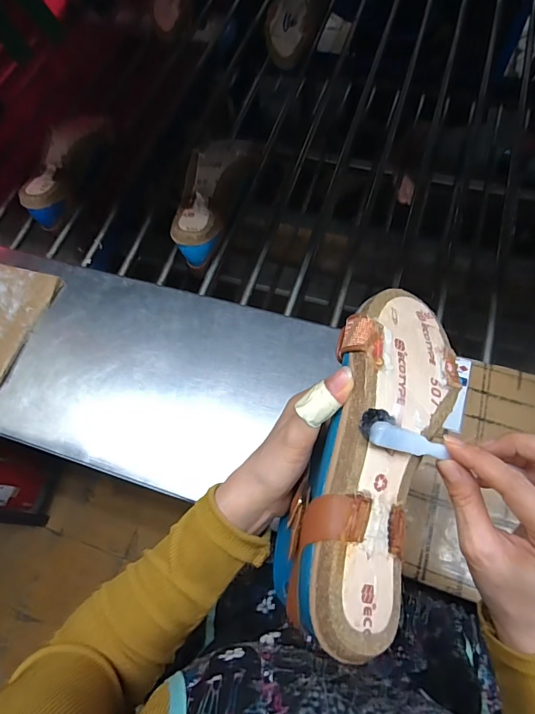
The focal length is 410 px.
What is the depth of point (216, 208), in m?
0.57
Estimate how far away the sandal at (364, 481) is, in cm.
26.2
